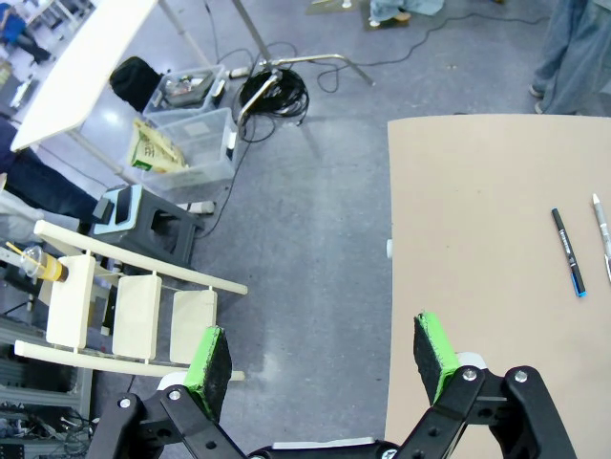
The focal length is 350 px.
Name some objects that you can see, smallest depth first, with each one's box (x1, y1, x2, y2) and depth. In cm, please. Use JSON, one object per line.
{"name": "black marker pen", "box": [552, 208, 586, 297], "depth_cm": 35.8}
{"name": "white table", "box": [11, 0, 209, 184], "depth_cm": 105.7}
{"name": "cream step ladder", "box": [15, 221, 247, 377], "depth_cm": 108.6}
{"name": "gray step stool", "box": [93, 185, 204, 268], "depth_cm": 128.4}
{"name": "coiled black cable", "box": [238, 68, 310, 126], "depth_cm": 182.3}
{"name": "clear plastic bin", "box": [139, 108, 238, 190], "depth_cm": 189.6}
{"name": "clear plastic bin", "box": [142, 65, 226, 126], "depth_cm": 192.1}
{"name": "black backpack", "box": [110, 56, 161, 113], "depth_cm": 195.6}

